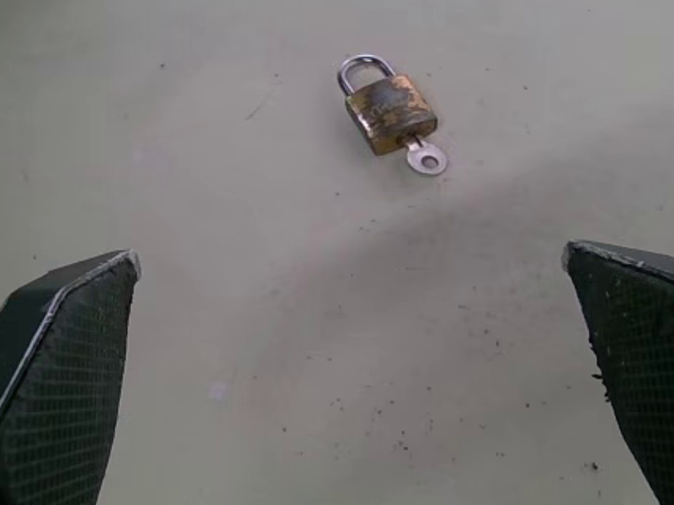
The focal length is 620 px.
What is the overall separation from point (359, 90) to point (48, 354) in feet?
0.55

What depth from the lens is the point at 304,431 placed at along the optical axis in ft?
0.54

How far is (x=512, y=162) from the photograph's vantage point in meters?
0.20

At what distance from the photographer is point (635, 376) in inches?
3.42

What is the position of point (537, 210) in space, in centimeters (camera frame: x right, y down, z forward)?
(5.9, -1.3, 18.8)

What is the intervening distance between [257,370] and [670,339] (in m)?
0.12

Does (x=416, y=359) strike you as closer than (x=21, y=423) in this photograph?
No

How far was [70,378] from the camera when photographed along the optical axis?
0.235ft

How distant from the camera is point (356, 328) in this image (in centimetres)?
17.9

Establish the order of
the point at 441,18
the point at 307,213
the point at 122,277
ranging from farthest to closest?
the point at 441,18
the point at 307,213
the point at 122,277

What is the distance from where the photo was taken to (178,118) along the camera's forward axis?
0.749ft

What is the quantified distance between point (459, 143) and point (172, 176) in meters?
0.10

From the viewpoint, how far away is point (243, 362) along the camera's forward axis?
0.580ft

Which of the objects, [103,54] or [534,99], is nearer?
[534,99]

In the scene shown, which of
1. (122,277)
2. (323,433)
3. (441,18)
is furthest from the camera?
(441,18)

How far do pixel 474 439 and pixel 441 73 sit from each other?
0.418 ft

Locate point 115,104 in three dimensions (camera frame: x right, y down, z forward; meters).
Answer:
(-0.087, -0.058, 0.237)

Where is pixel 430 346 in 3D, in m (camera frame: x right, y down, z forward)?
(0.025, 0.026, 0.172)

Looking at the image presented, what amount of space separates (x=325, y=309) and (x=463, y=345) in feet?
0.13

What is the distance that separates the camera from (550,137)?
0.657 feet

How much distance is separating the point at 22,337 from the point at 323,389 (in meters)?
0.11

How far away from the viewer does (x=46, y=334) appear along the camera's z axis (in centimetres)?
6.7
